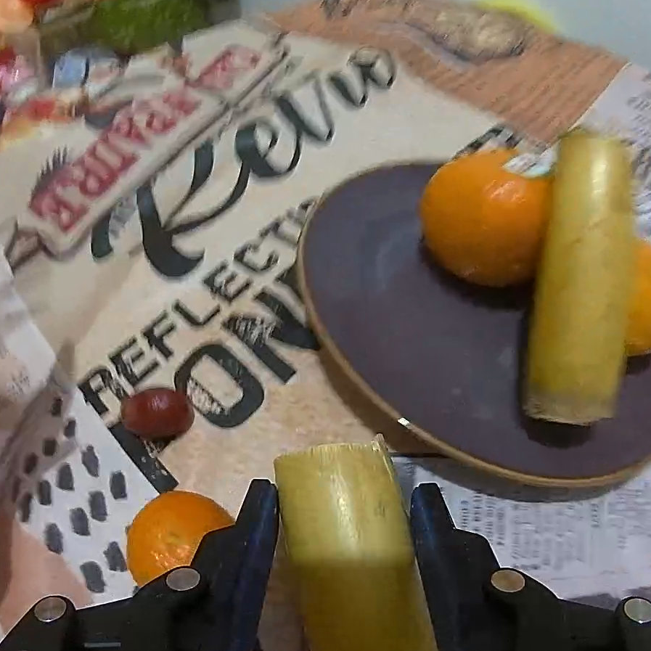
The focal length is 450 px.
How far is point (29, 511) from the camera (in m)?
0.140
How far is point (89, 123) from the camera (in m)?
0.250
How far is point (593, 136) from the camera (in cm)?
12.3
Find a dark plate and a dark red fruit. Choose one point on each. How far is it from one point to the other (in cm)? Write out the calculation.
Dark plate: pixel (397, 342), depth ≈ 17.0 cm
Dark red fruit: pixel (157, 411), depth ≈ 15.4 cm
Gap across the image ≈ 9.2 cm
Depth gap = 17.0 − 15.4 = 1.6 cm
Distance = √(gap across the image² + depth gap²) = √(9.2² + 1.6²) = 9.3 cm
